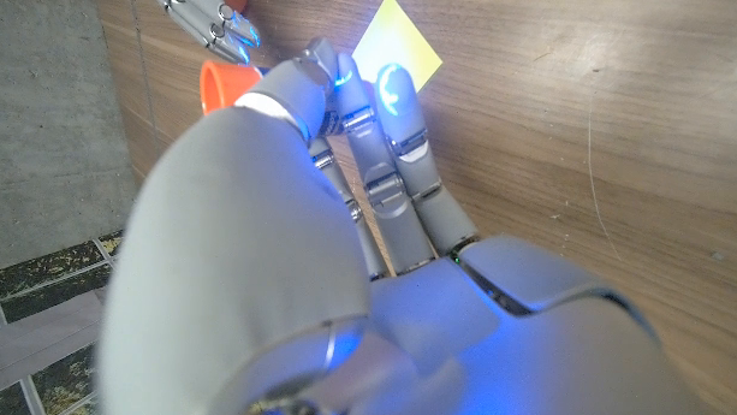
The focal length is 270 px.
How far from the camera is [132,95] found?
0.656m

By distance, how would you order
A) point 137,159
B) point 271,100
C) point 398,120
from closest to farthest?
1. point 271,100
2. point 398,120
3. point 137,159

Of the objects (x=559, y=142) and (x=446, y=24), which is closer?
(x=559, y=142)

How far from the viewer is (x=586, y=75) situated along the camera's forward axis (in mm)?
176

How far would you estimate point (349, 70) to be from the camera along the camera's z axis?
11.4cm

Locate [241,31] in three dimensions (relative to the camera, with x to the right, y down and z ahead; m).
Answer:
(-0.100, -0.126, 0.211)

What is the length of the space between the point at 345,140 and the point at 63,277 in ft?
2.841

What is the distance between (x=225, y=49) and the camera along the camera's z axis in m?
0.221

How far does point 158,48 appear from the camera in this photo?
20.43 inches

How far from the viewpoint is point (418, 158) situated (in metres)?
0.114

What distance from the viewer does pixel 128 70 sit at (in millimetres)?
638

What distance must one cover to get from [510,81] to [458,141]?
0.176ft

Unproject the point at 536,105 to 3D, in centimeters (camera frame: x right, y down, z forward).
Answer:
(12.1, -6.7, 19.5)

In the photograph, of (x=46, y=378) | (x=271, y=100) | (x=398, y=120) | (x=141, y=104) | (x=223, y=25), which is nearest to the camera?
(x=271, y=100)

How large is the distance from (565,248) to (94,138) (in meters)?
1.061

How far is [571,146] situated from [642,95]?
0.134ft

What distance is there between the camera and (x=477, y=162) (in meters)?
0.227

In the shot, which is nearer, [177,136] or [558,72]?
[558,72]

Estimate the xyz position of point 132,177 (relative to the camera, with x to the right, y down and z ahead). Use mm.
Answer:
(-726, -85, 827)

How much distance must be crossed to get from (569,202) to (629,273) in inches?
2.26

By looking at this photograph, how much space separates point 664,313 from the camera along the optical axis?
18.1cm

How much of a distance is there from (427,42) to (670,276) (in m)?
0.227

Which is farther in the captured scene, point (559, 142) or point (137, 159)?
point (137, 159)
